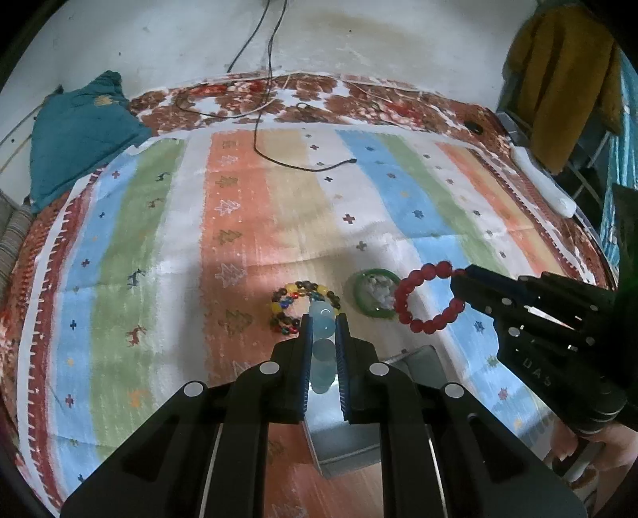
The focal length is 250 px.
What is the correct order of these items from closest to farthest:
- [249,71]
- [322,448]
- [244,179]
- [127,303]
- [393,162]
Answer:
[322,448] < [127,303] < [244,179] < [393,162] < [249,71]

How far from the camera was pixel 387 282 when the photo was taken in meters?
0.333

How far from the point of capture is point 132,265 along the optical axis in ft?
0.908

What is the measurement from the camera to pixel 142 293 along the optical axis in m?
0.259

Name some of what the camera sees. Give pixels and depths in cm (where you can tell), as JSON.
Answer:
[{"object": "grey metal box", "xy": [343, 431], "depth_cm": 21.5}, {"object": "multicoloured bead bracelet", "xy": [303, 305]}, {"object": "pale blue bead bracelet", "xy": [322, 351]}, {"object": "teal cushion", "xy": [75, 132]}, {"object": "green bangle", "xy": [374, 292]}, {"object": "black cable", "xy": [312, 170]}]

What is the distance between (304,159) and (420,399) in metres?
0.487

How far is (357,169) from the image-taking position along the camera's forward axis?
0.482 m

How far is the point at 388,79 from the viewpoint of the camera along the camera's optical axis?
2.573ft

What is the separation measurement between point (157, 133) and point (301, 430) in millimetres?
732

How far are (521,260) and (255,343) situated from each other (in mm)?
560

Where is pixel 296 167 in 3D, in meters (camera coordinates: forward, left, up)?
(0.453, 0.052, 0.186)

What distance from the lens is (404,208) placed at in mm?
432

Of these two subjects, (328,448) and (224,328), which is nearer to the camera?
(328,448)

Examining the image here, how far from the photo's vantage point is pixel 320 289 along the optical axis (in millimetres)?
315

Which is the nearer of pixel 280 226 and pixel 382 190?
pixel 280 226

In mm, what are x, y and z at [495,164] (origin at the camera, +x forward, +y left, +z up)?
(717, -660, 378)

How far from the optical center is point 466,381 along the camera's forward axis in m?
0.256

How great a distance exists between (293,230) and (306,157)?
0.209 meters
